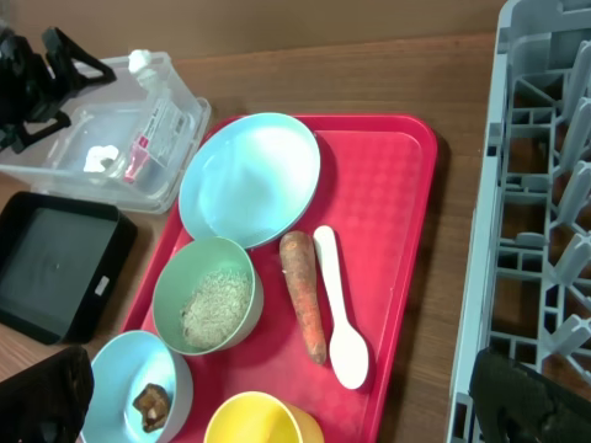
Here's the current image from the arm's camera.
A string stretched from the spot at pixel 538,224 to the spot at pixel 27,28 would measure 88 centimetres.
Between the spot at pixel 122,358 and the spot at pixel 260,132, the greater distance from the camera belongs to the spot at pixel 260,132.
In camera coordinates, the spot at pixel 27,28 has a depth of 72 centimetres.
